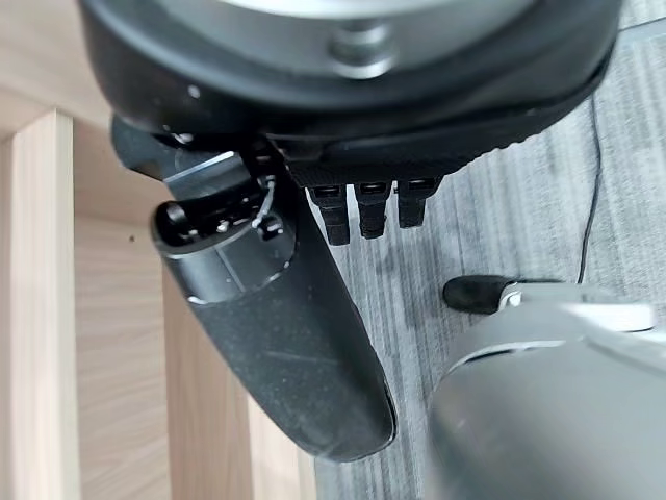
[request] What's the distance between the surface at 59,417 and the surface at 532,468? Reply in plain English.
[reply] The distance is about 36.6 cm.
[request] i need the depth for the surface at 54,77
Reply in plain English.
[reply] About 26.8 cm from the camera.
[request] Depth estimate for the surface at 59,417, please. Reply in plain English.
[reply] Maybe 28.3 cm.
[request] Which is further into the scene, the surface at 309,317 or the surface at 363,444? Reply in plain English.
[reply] That's the surface at 363,444.
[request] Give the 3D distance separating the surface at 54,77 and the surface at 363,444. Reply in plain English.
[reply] Around 36.7 cm, point to point.
